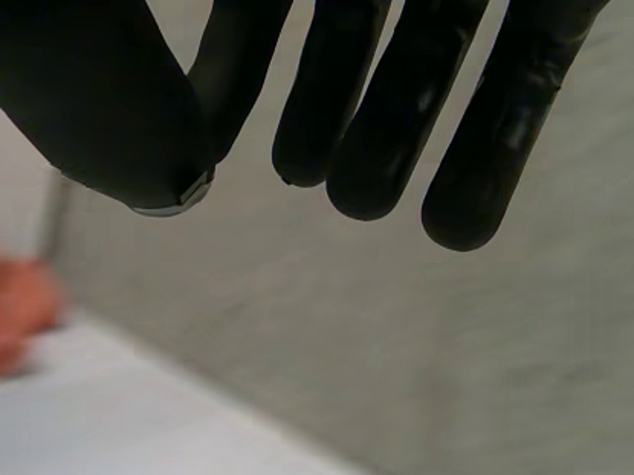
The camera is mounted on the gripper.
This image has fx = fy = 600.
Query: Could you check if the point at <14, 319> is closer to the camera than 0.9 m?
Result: Yes.
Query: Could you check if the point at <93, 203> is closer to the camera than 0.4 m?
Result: No.
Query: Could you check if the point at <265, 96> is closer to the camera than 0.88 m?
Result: Yes.
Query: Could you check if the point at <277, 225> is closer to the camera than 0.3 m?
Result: No.
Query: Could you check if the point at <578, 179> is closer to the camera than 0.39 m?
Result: No.
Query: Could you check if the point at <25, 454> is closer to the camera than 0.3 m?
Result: No.
